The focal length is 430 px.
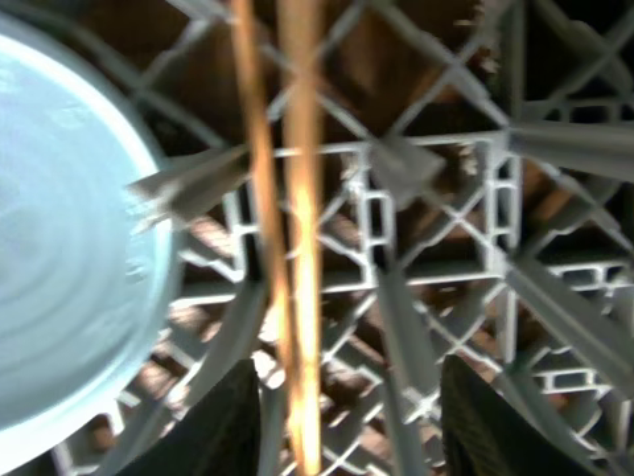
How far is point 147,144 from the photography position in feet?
0.392

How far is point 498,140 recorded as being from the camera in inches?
6.10

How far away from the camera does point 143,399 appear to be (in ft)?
0.636

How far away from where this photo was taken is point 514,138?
15.2 cm

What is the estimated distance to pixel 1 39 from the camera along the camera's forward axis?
0.315 ft

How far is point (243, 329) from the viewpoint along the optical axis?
0.470 ft

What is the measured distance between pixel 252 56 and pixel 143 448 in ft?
0.514

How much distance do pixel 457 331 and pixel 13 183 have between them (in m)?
0.155

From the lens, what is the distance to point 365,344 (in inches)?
7.52

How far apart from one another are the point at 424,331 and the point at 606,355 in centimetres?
5.1

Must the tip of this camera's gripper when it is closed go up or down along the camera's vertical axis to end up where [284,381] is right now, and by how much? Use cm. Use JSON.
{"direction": "down", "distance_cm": 2.7}

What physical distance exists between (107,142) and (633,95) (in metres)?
0.176

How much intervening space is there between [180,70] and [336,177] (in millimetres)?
67

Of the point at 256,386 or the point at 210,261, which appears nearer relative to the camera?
the point at 256,386

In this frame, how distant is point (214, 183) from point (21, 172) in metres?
0.040

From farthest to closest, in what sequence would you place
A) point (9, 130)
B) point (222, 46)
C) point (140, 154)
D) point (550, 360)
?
point (550, 360), point (222, 46), point (140, 154), point (9, 130)

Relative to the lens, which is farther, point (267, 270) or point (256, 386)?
point (267, 270)

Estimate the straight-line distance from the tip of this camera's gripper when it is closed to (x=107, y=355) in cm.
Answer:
6.0

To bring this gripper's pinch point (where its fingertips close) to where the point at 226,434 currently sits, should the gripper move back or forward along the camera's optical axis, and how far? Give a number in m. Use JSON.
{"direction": "back", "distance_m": 0.018}

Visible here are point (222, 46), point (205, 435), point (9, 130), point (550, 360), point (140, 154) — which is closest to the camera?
point (205, 435)

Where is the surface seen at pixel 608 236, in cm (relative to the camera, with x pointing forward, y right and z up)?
(16.8, 12.2, 0.1)

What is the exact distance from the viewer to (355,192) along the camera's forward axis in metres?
0.164

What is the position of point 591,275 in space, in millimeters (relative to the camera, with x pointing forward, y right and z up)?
(171, 116, -16)

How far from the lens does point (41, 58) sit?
101 millimetres

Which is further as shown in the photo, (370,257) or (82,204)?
(370,257)

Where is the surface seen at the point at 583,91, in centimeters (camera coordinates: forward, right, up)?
(15.0, 9.9, 5.4)

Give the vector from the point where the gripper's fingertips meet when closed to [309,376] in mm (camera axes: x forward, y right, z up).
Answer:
(88, -11, -24)
